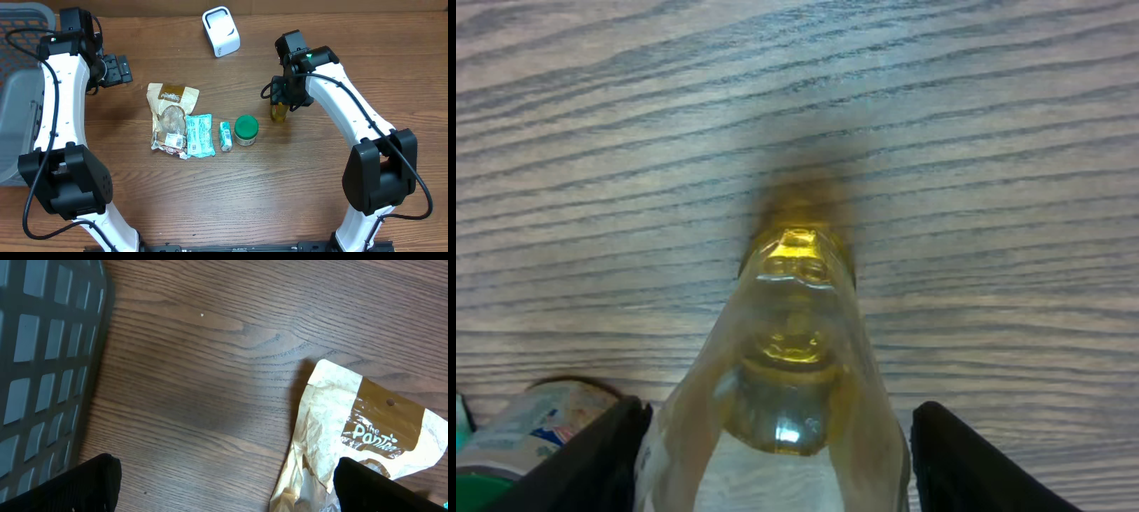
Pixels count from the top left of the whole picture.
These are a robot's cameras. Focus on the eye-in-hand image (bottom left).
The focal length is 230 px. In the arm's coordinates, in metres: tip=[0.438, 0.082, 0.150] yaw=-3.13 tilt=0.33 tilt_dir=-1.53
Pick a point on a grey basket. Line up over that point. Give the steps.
Grey basket: at (42, 365)
Going straight down, the gripper lands at: (225, 399)
Gap right in the picture ≈ -0.114 m
Gap up in the picture ≈ 0.039 m
Picture right, in the arm's axes = (cos(yaw), sin(yaw)) = (cos(-3.13), sin(-3.13)) = (-1.000, -0.012)
Picture up, in the arm's axes = (-sin(yaw), cos(yaw)) = (0.012, -1.000)
Move = gap right · picture right + gap up · picture up = -0.114 · (-1.000, -0.012) + 0.039 · (0.012, -1.000) = (0.114, -0.038) m
New position = tip + move = (0.438, 0.082) + (0.114, -0.038) = (0.552, 0.044) m
Distance to move = √(0.114² + (-0.038)²) = 0.120 m
Already lined up (within 0.02 m)? 0.120 ≥ 0.02, so no
